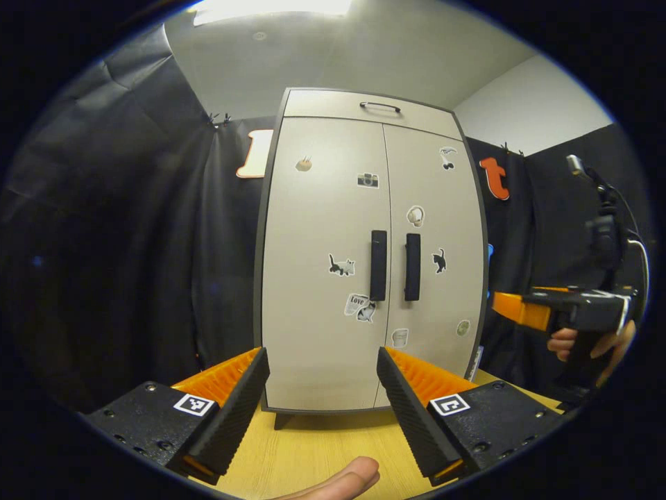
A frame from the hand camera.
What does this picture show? A pale two-door cabinet with a top drawer and stickers stands in front of dark curtains, with black-and-orange gripper jaws in the foreground and another gripper held at the right.
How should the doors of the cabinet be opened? Grip a dark vertical handle firmly and pull the door gently outward, letting it swing on its outer edge.
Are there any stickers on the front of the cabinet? Yes, there are several.
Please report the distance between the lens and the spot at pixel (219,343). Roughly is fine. 77 cm, roughly.
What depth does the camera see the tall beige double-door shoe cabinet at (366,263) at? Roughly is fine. It's roughly 41 cm from the lens.
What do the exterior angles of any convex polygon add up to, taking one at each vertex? They always add up to 360 degrees.
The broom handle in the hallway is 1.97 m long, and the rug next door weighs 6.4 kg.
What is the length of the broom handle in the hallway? 1.97 m
